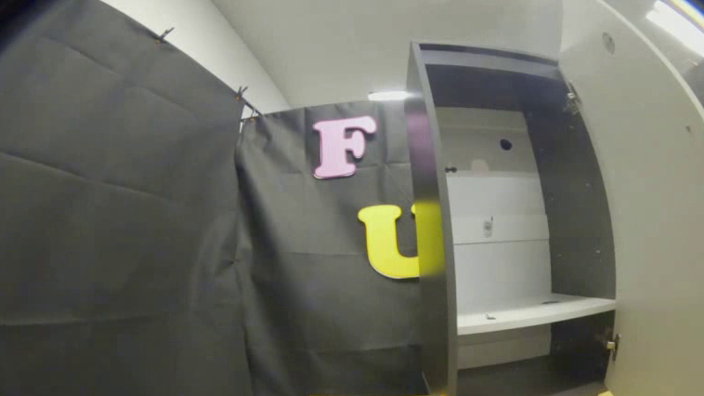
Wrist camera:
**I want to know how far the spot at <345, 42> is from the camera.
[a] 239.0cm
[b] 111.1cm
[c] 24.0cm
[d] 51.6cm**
[a]

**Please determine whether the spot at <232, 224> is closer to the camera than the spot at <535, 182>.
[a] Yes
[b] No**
[b]

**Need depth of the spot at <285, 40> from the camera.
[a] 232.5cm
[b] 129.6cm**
[a]

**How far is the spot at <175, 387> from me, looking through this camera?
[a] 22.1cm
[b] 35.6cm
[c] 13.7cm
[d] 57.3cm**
[d]

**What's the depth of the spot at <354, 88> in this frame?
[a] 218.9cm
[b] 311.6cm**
[b]

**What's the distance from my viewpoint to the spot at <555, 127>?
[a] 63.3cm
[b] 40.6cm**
[a]

